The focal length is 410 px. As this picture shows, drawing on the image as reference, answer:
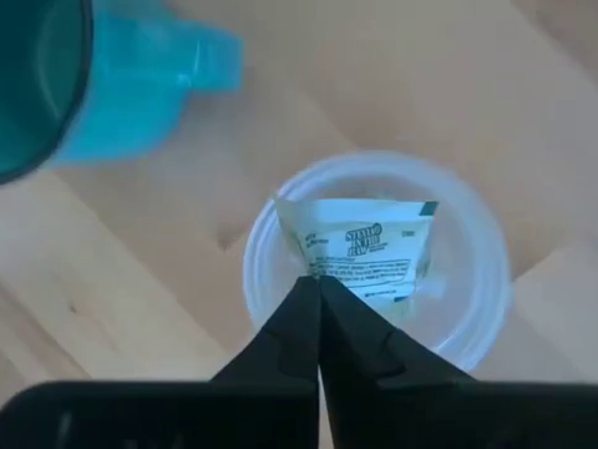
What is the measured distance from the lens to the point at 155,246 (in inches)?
9.54

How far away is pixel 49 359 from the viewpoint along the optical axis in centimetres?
27.8

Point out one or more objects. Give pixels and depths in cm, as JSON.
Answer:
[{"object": "Stevia packet", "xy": [366, 247], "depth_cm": 11.6}]

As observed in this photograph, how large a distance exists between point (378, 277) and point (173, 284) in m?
0.162

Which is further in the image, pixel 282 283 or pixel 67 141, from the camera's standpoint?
pixel 282 283

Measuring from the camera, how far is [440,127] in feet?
0.647

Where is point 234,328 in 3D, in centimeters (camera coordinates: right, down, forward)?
(-3.9, 6.3, 24.2)

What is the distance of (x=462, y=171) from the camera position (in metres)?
0.199

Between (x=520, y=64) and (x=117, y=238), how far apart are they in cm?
23.6

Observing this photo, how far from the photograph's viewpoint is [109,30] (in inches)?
5.17

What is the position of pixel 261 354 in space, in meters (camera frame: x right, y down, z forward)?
(-0.006, 0.020, 0.060)

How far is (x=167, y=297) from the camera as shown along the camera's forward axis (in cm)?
24.7

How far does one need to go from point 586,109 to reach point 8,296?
1.182 ft

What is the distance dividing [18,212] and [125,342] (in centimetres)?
11.2

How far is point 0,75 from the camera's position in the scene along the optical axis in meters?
0.197

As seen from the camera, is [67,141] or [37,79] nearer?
[67,141]

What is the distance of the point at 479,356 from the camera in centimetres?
19.7

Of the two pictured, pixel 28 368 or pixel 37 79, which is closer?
pixel 37 79
